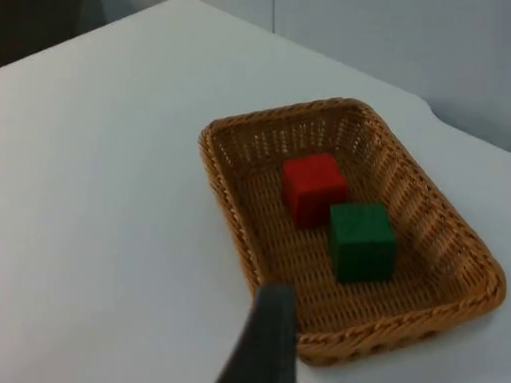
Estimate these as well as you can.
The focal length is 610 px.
Someone mistakenly called the smaller of these two the bigger one. Which did they call bigger, the basket at (449, 280) or the red cube at (316, 186)?
A: the red cube B: the basket
A
Going by the picture, should the green cube at (362, 242) be shifted right or left to make it less off-centre?
A: left B: right
A
